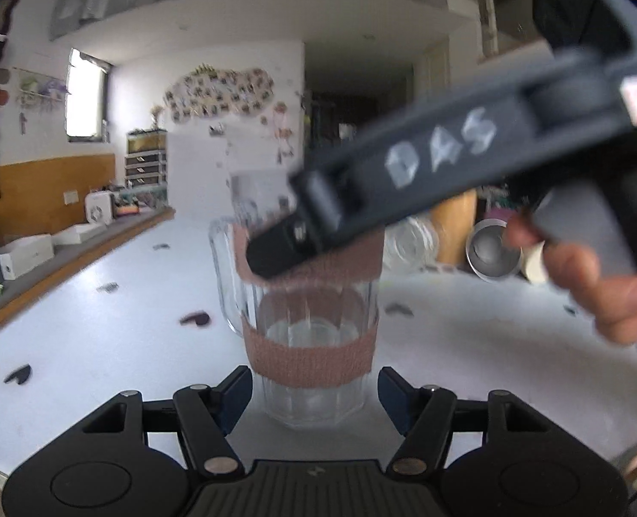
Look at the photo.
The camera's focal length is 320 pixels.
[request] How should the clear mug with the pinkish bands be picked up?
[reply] Grip it gently around its body or by the handle and keep it upright so it doesn't slip or tip over.
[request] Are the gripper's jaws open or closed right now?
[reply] The gripper is open, with a gap between its two jaws.
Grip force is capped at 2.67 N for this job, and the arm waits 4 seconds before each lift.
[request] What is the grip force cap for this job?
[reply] The grip force is capped at 2.67 N.
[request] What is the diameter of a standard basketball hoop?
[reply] A standard basketball hoop is 18 inches across, or about 46 cm.
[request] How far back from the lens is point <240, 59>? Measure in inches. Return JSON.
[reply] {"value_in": 85.5}
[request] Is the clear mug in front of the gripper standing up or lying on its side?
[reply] Standing upright
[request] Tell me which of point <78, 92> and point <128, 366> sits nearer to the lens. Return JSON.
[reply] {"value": "point <128, 366>"}
